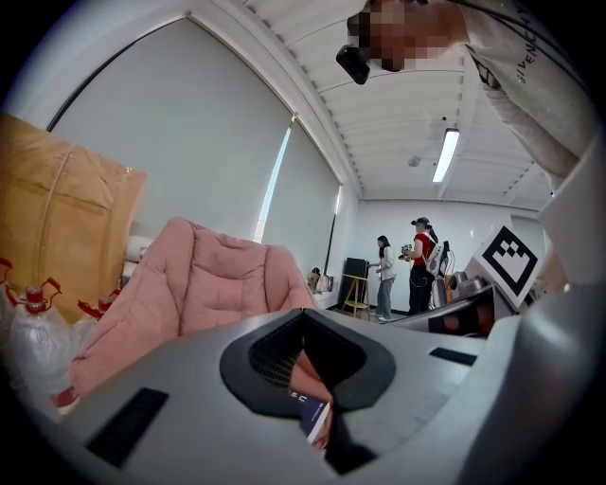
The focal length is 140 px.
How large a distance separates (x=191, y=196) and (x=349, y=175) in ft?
8.99

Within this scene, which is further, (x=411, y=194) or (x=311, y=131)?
(x=411, y=194)

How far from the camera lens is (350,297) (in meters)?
2.66

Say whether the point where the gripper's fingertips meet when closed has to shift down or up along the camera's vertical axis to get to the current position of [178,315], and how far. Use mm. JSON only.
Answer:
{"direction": "down", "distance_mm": 186}

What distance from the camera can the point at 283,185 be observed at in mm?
1447

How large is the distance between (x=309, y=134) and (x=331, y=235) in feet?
5.80

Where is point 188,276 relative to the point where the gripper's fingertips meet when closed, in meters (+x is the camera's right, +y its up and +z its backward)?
(-0.435, -0.081, -0.345)

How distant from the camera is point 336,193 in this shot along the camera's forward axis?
2.74 m

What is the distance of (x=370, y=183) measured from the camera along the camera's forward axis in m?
3.07

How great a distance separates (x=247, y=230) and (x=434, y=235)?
2.14 meters

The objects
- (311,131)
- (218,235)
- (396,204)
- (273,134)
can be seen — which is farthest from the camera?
(396,204)

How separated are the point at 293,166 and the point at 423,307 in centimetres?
245.3

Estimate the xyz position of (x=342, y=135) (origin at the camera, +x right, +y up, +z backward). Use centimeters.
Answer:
(67.5, 172.5, -198.9)

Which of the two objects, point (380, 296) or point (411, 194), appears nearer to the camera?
point (380, 296)

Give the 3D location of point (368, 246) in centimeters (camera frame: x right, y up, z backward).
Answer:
(159.5, -13.9, -318.2)

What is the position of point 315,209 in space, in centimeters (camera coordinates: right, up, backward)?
(21.6, 46.0, -207.6)

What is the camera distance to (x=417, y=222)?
1624 mm

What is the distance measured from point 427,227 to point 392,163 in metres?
1.52

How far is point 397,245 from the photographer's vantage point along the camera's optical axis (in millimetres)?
2887

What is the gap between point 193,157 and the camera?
0.72 m

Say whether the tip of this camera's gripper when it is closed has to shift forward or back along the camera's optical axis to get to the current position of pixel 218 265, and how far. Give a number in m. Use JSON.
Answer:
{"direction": "forward", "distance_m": 0.443}

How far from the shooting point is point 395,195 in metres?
3.06

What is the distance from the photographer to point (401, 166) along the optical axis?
7.356ft

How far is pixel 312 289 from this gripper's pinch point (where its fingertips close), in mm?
2011

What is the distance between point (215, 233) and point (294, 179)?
1.23 metres

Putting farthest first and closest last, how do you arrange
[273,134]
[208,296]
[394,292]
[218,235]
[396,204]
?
[396,204], [394,292], [273,134], [218,235], [208,296]

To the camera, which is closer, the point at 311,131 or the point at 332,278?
the point at 311,131
